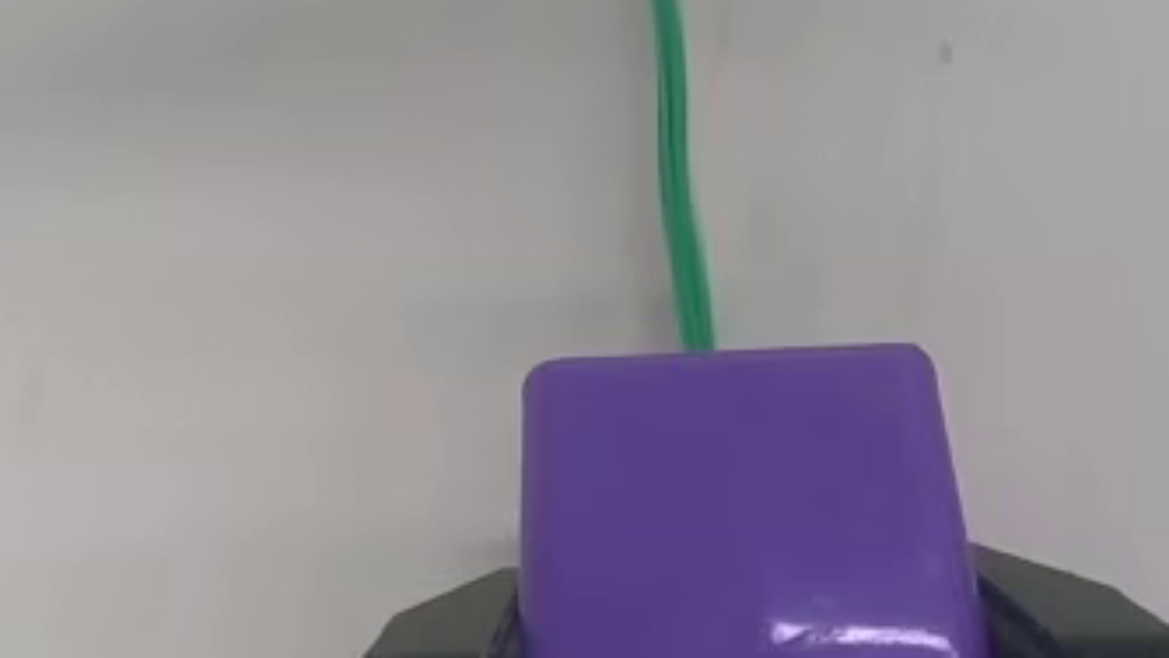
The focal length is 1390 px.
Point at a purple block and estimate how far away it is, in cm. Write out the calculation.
Pixel: (750, 614)
Opposite edges: (527, 637), (978, 616)
Apparent size = sqrt((978 - 527)**2 + (637 - 616)**2) = 451 px
True size ~ 2.7 cm
Depth = focal length * true size / apparent size = 1390 * 2.7 / 451 = 8.3 cm
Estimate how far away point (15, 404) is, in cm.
12.6
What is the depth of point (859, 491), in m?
0.09
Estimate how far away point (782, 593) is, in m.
0.08
